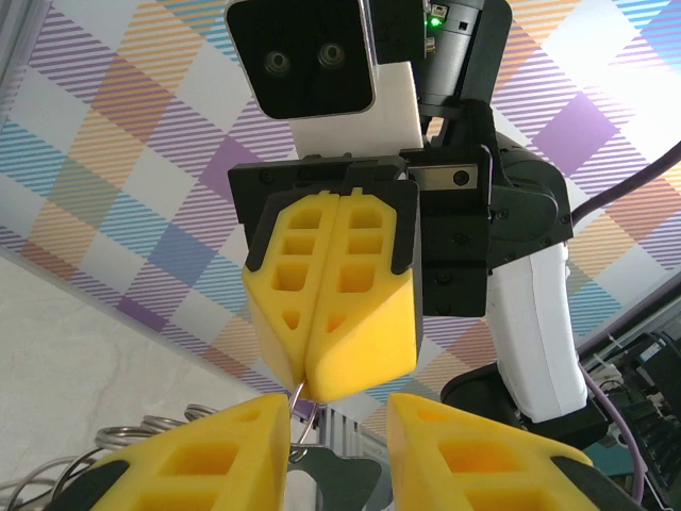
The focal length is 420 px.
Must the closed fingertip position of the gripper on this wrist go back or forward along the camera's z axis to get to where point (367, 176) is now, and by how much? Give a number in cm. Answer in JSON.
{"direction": "forward", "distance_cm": 5.0}

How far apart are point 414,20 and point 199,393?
662mm

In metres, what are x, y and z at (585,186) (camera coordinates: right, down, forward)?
(0.383, -0.107, 0.632)

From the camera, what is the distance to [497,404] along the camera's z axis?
391 millimetres

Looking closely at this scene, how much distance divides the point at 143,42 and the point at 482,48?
51.0 centimetres

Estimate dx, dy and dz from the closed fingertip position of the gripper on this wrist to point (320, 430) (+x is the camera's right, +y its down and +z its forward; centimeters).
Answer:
(-2.7, 29.8, 70.8)

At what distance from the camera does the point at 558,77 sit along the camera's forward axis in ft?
1.83

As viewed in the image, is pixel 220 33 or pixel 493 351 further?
pixel 493 351

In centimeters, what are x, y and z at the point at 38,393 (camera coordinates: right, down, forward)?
(-36.7, 16.9, 51.3)

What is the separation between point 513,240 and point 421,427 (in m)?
0.19

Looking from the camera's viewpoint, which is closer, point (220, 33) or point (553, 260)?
point (553, 260)

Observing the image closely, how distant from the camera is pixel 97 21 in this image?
1.773 ft

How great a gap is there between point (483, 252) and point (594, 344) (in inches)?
29.39

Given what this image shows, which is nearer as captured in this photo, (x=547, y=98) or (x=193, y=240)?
(x=547, y=98)

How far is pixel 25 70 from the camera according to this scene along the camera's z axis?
0.57 meters

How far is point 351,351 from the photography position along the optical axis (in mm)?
103

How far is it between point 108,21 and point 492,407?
0.65m

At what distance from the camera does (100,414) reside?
54.2 cm

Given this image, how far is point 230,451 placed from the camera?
2.78 inches

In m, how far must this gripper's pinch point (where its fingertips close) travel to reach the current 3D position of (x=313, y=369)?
0.01

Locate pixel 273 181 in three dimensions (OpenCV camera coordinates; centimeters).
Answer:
(-2.3, -2.9, 16.2)

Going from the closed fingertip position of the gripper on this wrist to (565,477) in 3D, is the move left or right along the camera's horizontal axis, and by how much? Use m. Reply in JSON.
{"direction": "right", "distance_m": 0.032}

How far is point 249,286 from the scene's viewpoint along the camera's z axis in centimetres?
11.9

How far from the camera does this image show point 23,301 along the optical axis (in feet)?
1.93

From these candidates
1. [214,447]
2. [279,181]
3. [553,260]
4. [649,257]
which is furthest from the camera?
[649,257]

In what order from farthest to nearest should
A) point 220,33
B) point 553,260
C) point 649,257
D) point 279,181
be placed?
1. point 649,257
2. point 220,33
3. point 553,260
4. point 279,181

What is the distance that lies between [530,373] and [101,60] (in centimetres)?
63.7
